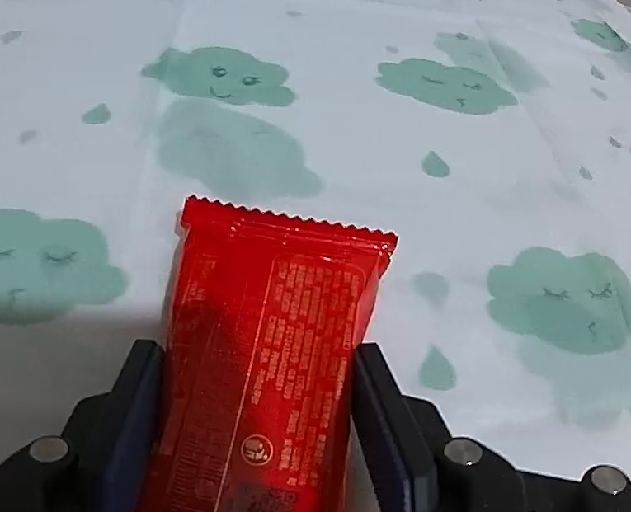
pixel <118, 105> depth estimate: 7.3 in
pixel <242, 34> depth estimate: 9.0 in
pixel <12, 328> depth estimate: 4.9 in
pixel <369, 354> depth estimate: 4.4 in
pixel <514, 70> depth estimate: 9.9 in
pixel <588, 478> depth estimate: 2.8 in
